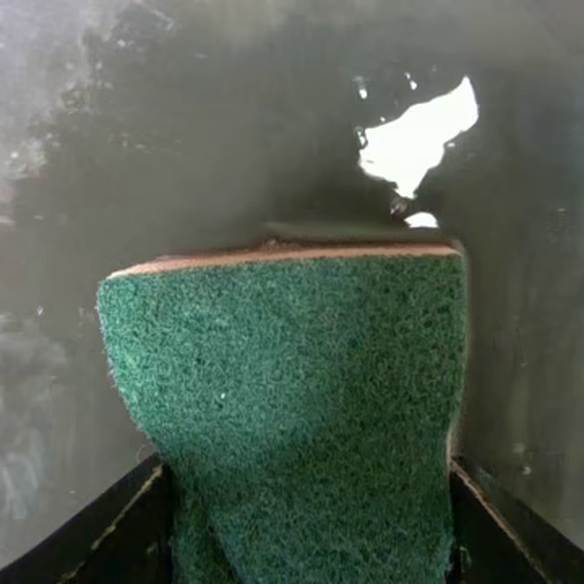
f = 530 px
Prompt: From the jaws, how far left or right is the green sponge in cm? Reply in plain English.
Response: Should be 0.2 centimetres left.

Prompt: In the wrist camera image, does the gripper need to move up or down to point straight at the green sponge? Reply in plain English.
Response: Shift up, then it points at the green sponge.

